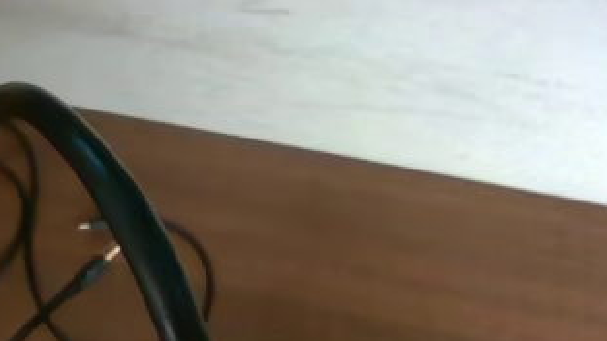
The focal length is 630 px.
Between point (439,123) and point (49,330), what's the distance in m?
about 0.369 m
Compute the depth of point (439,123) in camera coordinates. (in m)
about 0.547 m
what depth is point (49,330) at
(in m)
about 0.496 m
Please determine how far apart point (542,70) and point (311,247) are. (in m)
about 0.227 m
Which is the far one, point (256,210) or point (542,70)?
point (256,210)
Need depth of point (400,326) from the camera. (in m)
about 0.532 m
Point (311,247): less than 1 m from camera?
yes
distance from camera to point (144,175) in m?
about 0.578 m
